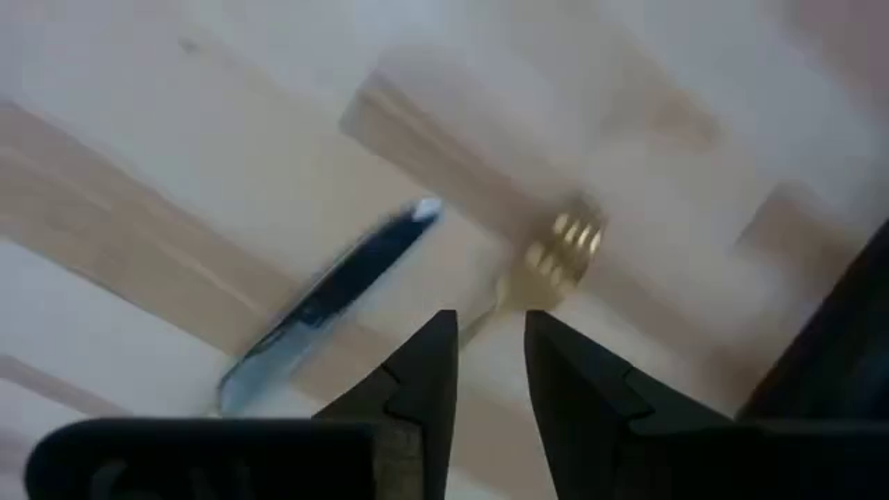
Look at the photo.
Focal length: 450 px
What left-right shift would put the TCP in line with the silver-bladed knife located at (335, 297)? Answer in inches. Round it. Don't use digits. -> left two inches
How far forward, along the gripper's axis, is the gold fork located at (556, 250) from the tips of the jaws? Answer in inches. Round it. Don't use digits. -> three inches
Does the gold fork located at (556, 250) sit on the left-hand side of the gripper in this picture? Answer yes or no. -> no
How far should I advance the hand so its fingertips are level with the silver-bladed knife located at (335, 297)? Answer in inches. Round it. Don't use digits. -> two inches
